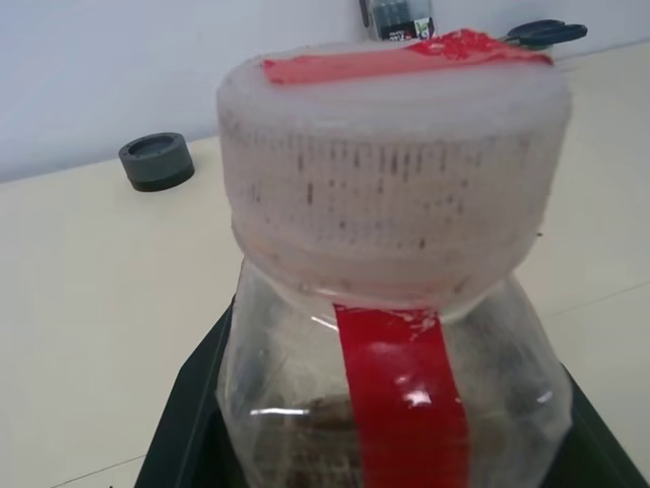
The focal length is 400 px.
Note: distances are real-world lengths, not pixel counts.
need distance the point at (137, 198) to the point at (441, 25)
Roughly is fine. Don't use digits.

Forty-four centimetres

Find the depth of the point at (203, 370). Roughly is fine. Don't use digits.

Seven centimetres

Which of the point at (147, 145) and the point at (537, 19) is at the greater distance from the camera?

The point at (537, 19)

